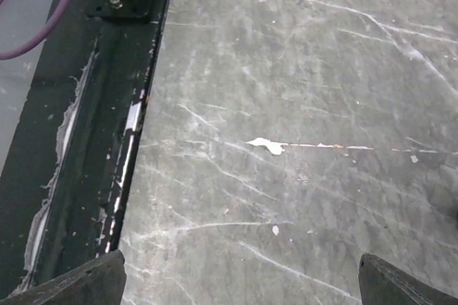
fingertip distance (the black rail at column 86, row 160) (cm): 28.0
